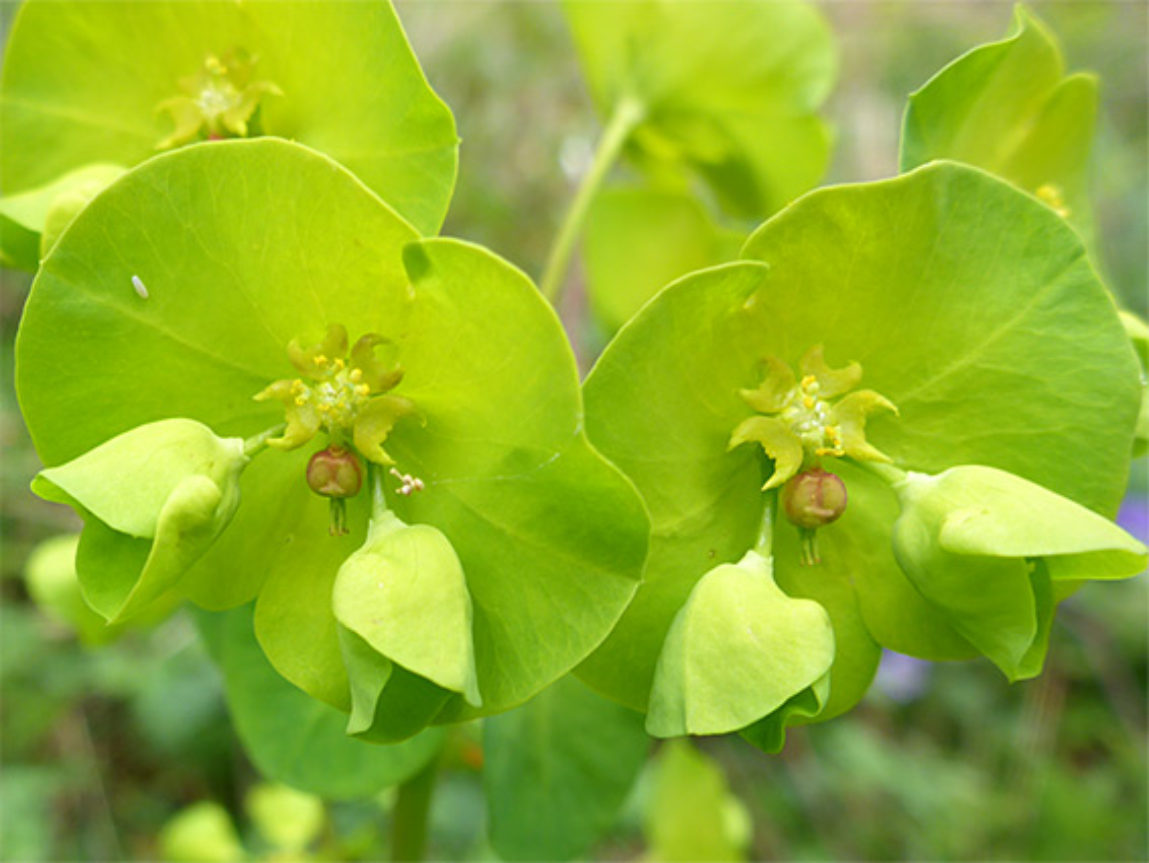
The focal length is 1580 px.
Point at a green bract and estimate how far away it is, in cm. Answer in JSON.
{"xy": [443, 451], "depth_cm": 6.4}
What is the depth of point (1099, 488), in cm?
6.5
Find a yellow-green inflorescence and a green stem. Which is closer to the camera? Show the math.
Yellow-green inflorescence: at (808, 427), depth ≈ 6.4 cm
Green stem: at (587, 195), depth ≈ 9.4 cm
Comparison: 6.4 < 9.4
Answer: yellow-green inflorescence
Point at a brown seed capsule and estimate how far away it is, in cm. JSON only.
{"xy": [815, 498], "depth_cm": 6.4}
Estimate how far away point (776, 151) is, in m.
0.098
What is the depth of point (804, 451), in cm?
6.5
